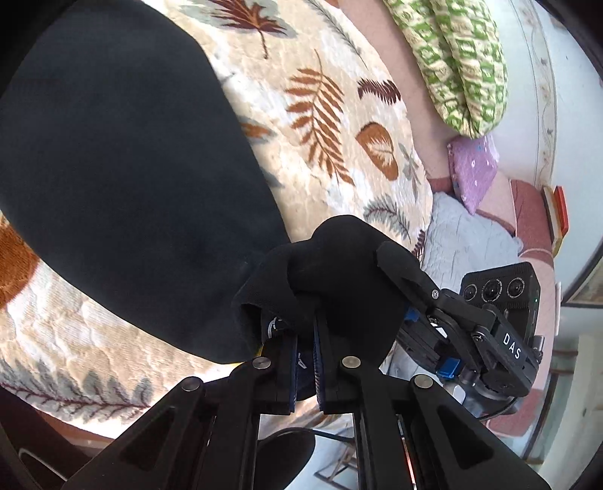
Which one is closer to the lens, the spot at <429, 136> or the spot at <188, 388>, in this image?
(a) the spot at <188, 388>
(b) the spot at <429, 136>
a
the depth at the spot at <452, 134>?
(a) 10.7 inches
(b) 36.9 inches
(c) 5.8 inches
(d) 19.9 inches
d
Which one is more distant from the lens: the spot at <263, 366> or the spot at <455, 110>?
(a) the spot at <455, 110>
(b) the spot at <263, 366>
a
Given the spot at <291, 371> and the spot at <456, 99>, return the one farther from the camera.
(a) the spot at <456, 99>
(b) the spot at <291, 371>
a
